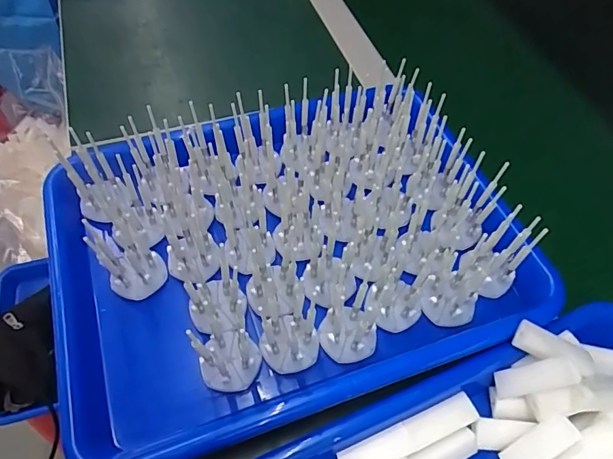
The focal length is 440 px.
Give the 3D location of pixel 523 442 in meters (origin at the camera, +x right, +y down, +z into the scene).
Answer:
(0.131, 0.129, 0.263)

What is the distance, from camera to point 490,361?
0.933ft

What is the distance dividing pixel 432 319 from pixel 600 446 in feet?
0.38

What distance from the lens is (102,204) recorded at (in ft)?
1.11

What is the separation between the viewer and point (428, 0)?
912 mm

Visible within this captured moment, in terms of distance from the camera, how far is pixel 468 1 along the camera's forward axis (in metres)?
0.93

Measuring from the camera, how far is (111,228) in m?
0.35

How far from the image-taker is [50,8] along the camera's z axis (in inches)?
33.37

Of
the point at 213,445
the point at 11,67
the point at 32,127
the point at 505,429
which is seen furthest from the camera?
the point at 32,127

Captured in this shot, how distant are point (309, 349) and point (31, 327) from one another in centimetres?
50.7

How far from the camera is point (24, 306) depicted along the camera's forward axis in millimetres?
620

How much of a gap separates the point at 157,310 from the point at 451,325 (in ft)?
0.69

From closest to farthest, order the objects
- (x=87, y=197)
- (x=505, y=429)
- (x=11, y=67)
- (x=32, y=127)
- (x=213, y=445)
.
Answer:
(x=213, y=445) < (x=505, y=429) < (x=87, y=197) < (x=11, y=67) < (x=32, y=127)

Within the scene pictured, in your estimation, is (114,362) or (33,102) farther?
(33,102)

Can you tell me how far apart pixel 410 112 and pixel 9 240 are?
1023 millimetres

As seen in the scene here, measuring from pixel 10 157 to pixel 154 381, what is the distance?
0.86m

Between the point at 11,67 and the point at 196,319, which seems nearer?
the point at 196,319

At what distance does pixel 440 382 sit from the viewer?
0.897 ft

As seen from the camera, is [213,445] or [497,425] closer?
[213,445]

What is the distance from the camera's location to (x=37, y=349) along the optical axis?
1.988 feet

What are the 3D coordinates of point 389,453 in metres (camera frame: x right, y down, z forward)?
(0.049, 0.134, 0.259)

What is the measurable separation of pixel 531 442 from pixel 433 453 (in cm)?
5.9

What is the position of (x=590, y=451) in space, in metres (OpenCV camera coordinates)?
(0.162, 0.127, 0.250)
